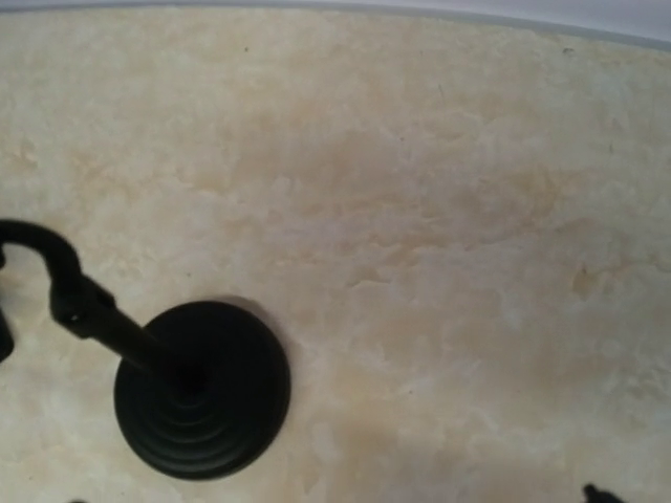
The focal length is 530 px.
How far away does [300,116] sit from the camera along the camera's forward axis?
1.374ft

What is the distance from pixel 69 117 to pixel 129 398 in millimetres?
293

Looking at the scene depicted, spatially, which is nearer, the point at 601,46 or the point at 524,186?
the point at 524,186

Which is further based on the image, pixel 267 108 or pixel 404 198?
pixel 267 108

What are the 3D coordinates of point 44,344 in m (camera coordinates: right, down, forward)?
(-0.206, 0.067, 0.355)

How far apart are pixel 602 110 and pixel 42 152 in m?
0.48

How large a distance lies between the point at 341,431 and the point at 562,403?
0.13 meters

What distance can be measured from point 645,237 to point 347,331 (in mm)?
209

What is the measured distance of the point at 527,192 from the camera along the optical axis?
14.04 inches

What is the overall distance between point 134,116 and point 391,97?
22.5cm

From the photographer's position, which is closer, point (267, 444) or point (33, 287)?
point (267, 444)

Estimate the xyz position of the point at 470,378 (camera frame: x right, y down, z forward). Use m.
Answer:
(0.082, 0.074, 0.304)

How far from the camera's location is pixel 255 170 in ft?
1.31

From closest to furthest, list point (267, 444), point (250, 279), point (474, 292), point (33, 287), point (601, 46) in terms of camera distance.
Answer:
point (267, 444) < point (474, 292) < point (250, 279) < point (33, 287) < point (601, 46)

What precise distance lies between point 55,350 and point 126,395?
0.08 m

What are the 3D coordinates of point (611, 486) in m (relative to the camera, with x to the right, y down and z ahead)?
(0.156, 0.130, 0.262)

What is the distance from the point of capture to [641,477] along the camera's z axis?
0.26m

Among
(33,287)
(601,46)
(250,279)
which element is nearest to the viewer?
(250,279)

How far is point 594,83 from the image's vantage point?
0.39 m

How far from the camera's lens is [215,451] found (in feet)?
0.95

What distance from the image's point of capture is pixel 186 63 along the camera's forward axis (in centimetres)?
47.4

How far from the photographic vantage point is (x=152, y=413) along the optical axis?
0.994ft

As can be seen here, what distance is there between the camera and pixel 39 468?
311mm
